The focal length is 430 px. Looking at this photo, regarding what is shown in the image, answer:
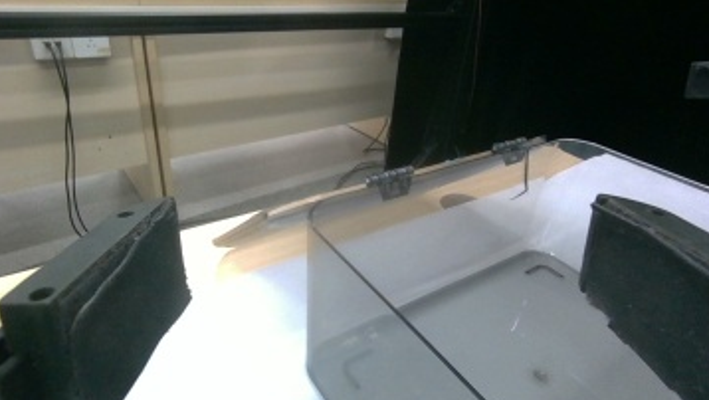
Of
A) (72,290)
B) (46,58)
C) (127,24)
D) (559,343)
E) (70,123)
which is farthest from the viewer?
(70,123)

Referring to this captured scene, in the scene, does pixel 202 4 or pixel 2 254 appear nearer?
pixel 202 4

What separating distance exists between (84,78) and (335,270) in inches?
47.71

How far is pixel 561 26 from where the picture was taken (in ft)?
4.140

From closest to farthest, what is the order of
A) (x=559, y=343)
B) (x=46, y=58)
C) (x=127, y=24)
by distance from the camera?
(x=559, y=343) → (x=127, y=24) → (x=46, y=58)

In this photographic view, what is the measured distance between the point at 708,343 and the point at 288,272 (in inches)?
10.11

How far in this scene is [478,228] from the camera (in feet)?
1.015

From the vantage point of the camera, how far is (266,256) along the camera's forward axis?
12.42 inches

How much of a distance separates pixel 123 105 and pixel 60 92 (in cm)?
16.3

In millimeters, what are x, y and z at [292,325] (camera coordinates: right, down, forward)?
(-38, 76, 262)

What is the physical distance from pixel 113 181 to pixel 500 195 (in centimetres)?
168.1

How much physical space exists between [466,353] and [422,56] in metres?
1.230

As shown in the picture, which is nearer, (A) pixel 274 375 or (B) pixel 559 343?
(A) pixel 274 375

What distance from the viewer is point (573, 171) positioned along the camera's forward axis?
1.043ft

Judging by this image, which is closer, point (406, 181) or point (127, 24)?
point (406, 181)

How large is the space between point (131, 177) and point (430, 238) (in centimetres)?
158.1

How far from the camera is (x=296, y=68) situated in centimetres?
150.0

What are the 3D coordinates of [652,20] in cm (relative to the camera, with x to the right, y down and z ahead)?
(74.6, -45.0, 108.2)

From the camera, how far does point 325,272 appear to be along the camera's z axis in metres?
0.185

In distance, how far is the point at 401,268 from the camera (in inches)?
11.13

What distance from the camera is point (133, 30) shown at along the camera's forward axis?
80.8 cm

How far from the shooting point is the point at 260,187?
178.0 centimetres

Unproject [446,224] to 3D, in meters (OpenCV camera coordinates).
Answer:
(0.060, 0.016, 0.285)
